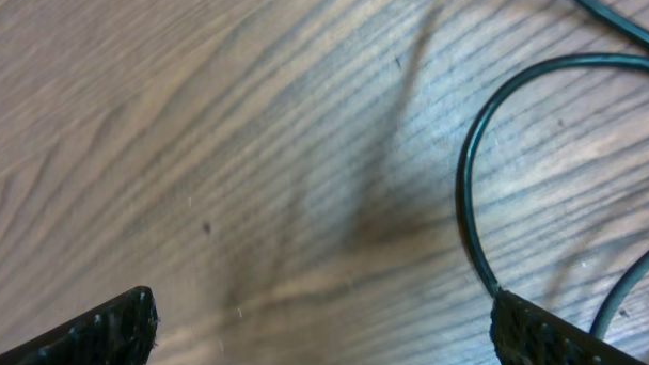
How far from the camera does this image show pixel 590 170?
0.427 ft

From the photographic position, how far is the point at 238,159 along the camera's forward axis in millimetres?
164

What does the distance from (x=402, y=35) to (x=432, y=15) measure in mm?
14

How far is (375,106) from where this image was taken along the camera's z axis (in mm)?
149

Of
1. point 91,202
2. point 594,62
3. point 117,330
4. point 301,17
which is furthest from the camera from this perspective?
point 91,202

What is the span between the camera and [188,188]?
0.17m

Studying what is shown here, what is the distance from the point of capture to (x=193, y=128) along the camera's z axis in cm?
17.0

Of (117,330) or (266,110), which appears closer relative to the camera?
(117,330)

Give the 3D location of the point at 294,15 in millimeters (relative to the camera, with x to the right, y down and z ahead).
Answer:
(-14, -76, 158)

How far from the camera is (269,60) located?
0.16m

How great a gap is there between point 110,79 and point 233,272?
120 mm

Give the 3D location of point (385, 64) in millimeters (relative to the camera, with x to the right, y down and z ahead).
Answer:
(26, -51, 148)

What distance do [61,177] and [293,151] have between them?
0.13 metres

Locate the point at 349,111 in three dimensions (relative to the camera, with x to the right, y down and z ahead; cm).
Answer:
(1.1, -3.1, 15.2)

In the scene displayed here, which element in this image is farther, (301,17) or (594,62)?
(301,17)

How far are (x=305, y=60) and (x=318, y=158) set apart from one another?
0.04 metres

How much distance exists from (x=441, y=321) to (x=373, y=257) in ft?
0.12

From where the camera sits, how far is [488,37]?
0.456 ft

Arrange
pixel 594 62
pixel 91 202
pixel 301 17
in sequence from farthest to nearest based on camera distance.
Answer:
pixel 91 202 → pixel 301 17 → pixel 594 62

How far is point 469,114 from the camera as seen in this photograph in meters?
0.14

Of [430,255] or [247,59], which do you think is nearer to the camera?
[430,255]

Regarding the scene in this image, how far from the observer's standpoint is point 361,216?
0.494 ft

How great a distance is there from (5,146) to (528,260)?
275mm
